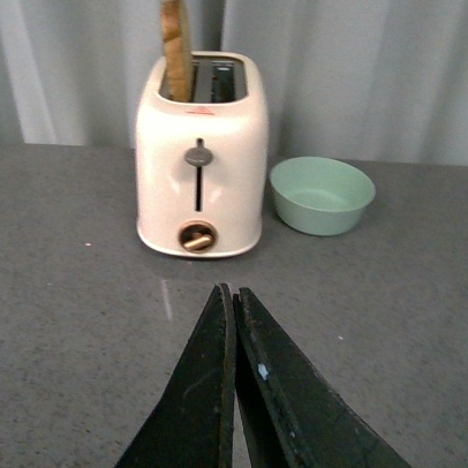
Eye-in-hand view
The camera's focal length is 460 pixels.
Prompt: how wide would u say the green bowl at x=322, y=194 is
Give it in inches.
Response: 4.5

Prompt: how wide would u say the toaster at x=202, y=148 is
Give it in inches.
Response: 4.8

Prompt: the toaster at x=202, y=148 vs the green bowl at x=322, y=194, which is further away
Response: green bowl

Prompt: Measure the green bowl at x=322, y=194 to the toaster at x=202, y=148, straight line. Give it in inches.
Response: 10.1

